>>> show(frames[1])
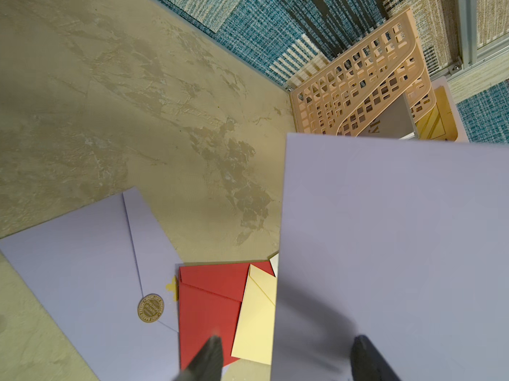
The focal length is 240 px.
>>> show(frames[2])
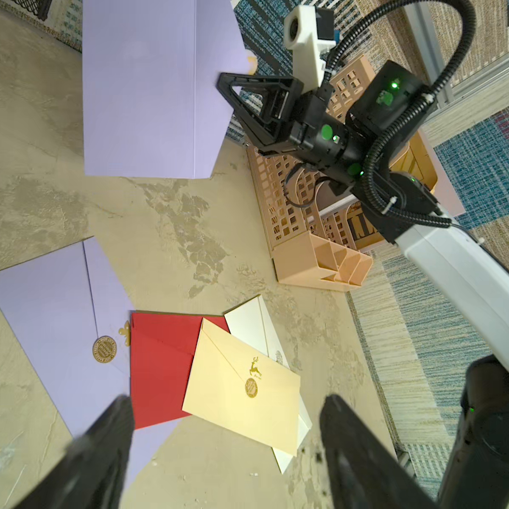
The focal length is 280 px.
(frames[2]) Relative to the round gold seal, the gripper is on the right.
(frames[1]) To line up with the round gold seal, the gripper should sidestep left.
